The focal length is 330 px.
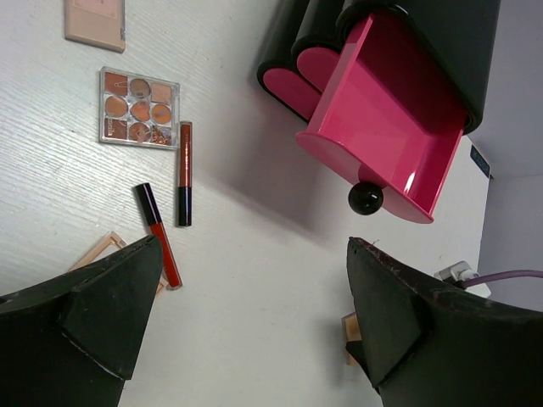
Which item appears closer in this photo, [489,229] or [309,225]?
[309,225]

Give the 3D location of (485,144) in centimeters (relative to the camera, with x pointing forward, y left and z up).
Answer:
(73.7, -49.3, 13.9)

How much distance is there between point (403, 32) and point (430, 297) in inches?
10.06

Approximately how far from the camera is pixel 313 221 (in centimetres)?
43.8

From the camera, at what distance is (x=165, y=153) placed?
1.060 ft

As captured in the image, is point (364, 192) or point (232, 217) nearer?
point (364, 192)

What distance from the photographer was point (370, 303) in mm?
115

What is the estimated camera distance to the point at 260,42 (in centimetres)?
39.6

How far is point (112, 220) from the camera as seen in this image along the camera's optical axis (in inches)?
11.48

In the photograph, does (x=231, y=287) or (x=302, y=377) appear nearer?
(x=231, y=287)

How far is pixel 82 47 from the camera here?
0.283m

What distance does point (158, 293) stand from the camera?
310 millimetres

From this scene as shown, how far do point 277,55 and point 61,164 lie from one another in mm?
233

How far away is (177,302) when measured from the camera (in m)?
0.324

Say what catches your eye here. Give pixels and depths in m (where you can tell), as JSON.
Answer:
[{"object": "black knob", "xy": [365, 198], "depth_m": 0.287}, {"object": "open pink drawer", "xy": [382, 136], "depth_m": 0.328}, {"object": "brown-and-black stick", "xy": [184, 172], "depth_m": 0.325}, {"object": "red-and-black stick", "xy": [159, 233]}, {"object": "clear-cased eyeshadow palette", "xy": [139, 108]}, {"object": "flat tan palette", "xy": [95, 21], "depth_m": 0.282}]

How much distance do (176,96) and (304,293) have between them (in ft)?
0.903

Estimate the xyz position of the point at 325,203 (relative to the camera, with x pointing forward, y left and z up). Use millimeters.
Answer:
(452, -81, 4)

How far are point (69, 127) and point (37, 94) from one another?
0.107ft
